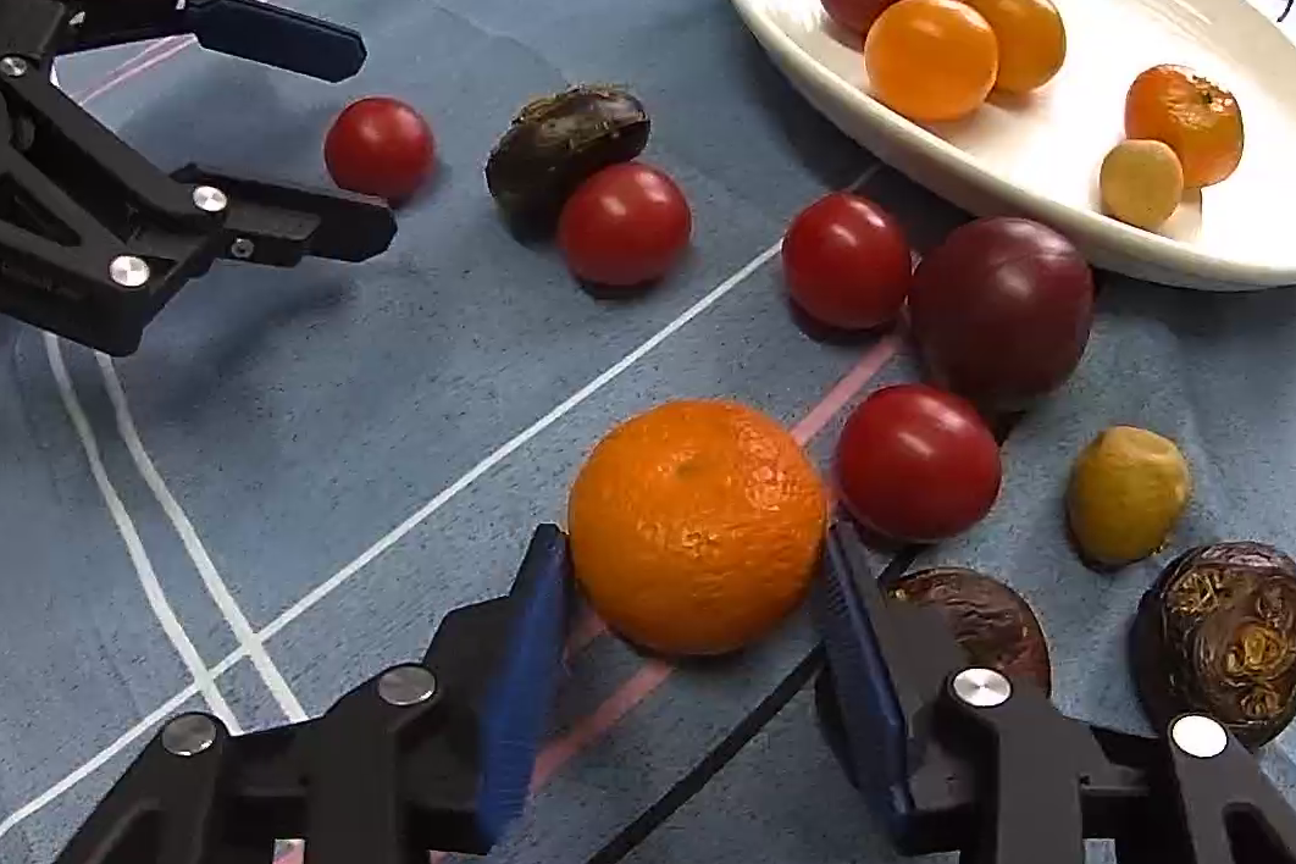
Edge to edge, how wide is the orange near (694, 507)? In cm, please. Looks like 4.1 cm.
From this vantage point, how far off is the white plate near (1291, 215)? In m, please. About 0.192 m.
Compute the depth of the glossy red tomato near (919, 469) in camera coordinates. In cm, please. It's roughly 12.8 cm from the lens.
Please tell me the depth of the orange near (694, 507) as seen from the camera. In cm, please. 11.1 cm, roughly.
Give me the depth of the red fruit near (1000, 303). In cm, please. 14.0 cm or so.
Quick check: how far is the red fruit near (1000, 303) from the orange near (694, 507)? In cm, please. The distance is about 7.4 cm.
